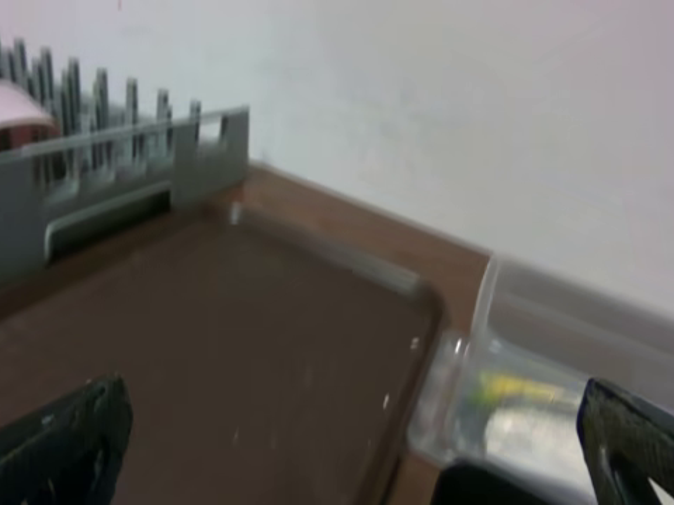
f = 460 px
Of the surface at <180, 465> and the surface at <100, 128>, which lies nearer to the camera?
surface at <180, 465>
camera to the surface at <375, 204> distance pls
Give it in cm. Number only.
65
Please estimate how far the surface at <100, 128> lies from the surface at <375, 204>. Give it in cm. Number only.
40
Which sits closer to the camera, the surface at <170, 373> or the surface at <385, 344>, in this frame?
surface at <170, 373>
